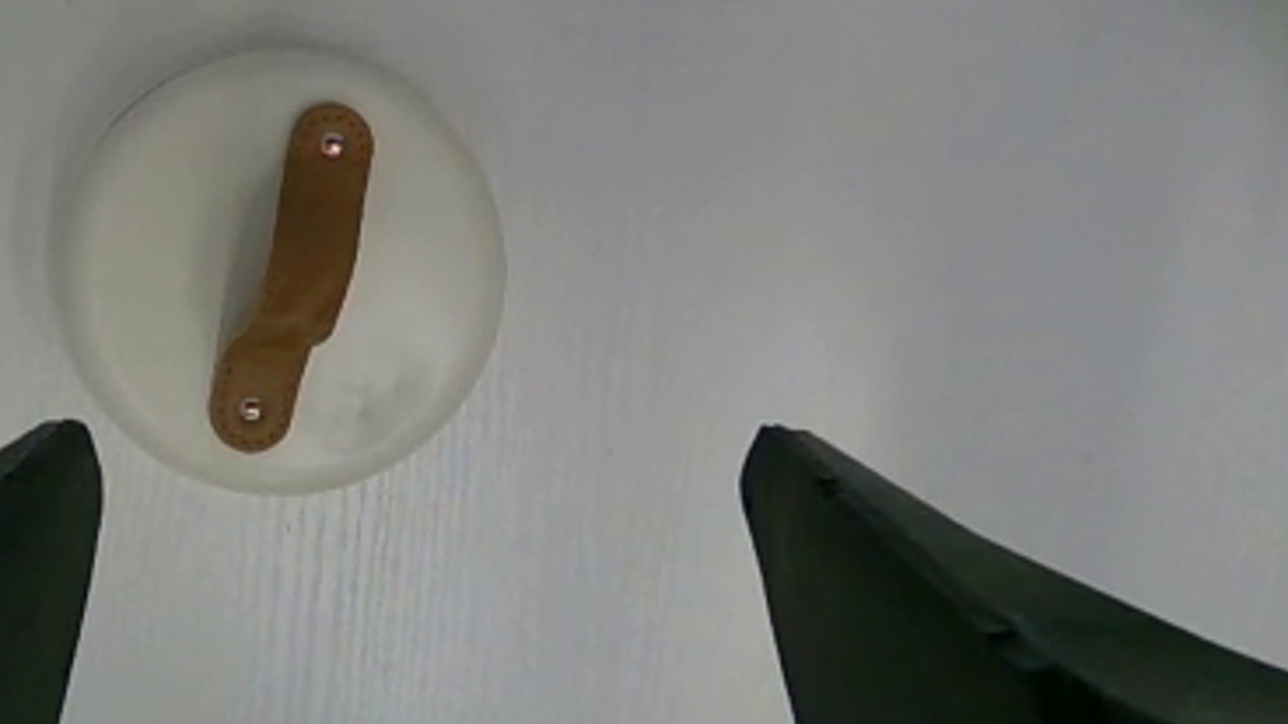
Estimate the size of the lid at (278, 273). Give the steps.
True size ≈ 10.5 cm
Opposite edges: (117, 422), (444, 121)
Size in pixels = √((444 − 117)² + (422 − 121)²) = 444 px
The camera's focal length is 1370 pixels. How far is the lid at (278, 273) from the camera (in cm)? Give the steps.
Distance from the camera = focal length × true size / size in pixels = 1370 × 10.5 / 444 = 32.4 cm
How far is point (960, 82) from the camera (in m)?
0.37
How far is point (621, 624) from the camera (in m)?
0.37
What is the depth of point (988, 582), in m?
0.10
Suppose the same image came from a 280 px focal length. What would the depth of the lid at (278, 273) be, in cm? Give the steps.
Distance from the camera = focal length × true size / size in pixels = 280 × 10.5 / 444 = 6.6 cm
